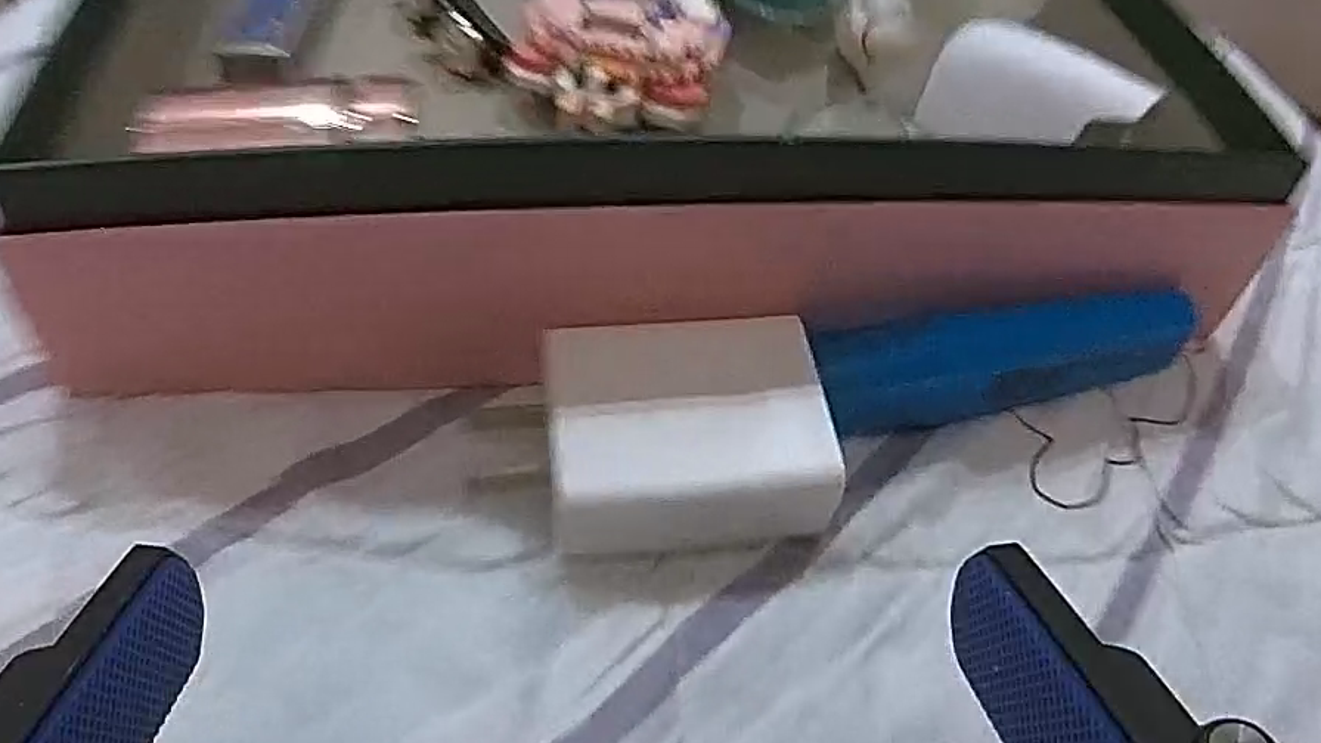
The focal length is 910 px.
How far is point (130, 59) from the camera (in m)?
0.199
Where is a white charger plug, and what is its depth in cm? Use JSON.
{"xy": [688, 435], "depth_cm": 15.3}
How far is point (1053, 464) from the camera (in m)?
0.172
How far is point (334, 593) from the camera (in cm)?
14.6
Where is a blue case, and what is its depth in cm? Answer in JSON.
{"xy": [1005, 361], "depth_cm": 16.8}
